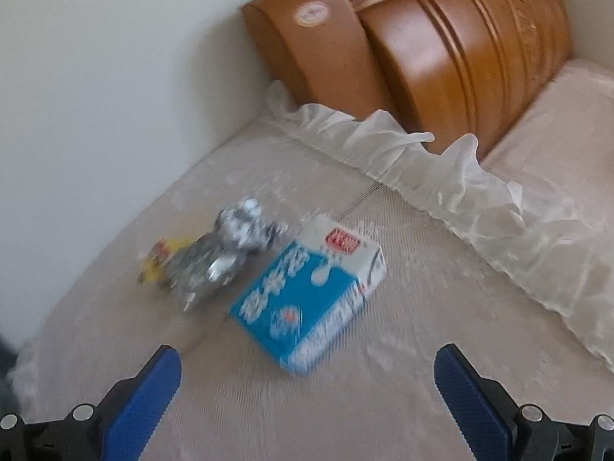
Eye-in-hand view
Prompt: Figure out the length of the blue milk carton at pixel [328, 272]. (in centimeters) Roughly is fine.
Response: ~10 centimeters.

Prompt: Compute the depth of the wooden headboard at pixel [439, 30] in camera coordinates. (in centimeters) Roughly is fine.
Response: ~40 centimeters.

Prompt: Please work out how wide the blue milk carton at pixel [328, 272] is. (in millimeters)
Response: ~71 millimeters.

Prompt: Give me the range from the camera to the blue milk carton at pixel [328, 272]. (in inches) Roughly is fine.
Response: ~8 inches.

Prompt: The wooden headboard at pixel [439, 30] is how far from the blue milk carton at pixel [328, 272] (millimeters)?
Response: ~520 millimeters.

